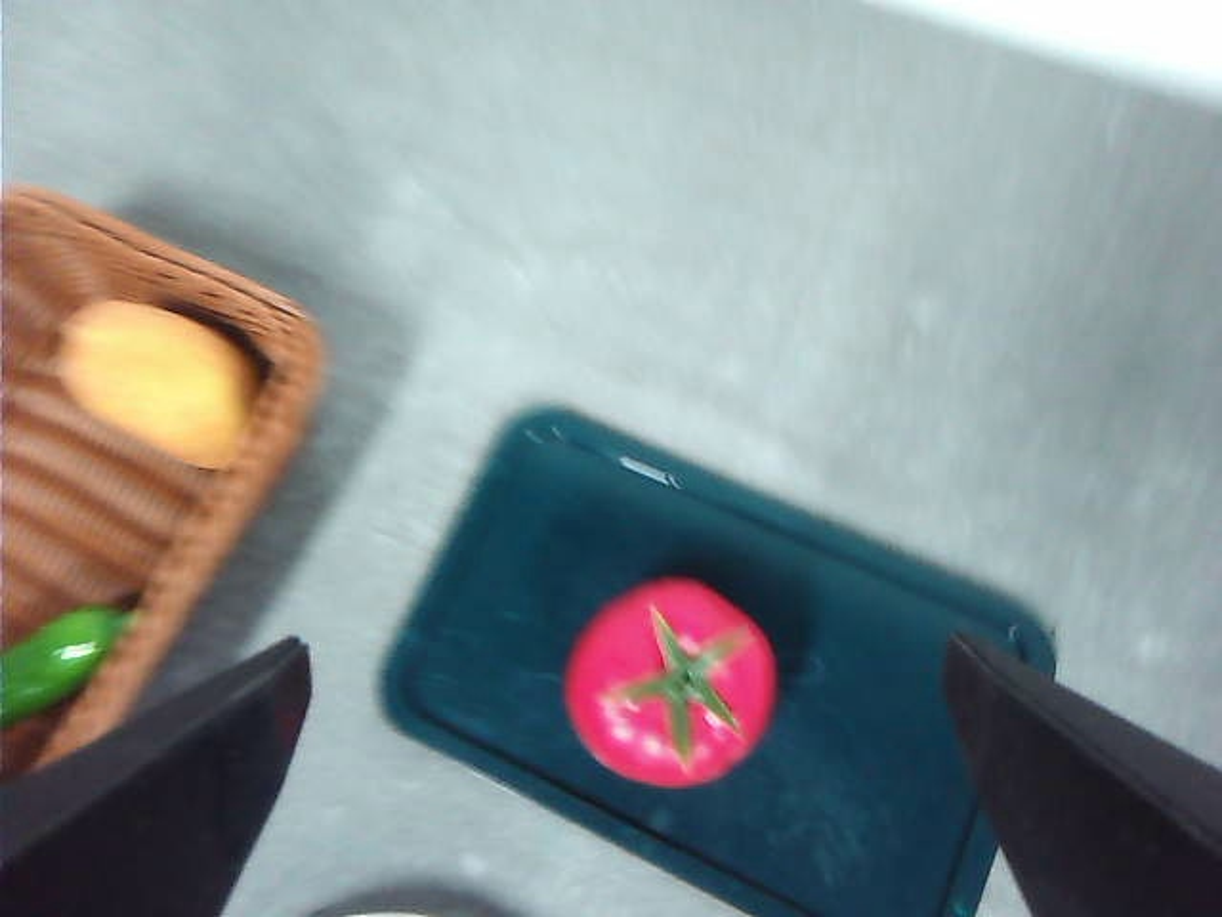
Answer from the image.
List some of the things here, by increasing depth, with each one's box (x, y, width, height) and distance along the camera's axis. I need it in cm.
- red tomato: [565, 579, 212, 208], 31.4 cm
- yellow potato: [59, 300, 201, 168], 35.3 cm
- green pepper: [0, 606, 130, 120], 35.3 cm
- dark teal tray: [384, 411, 670, 506], 36.1 cm
- brown basket: [0, 189, 325, 585], 40.7 cm

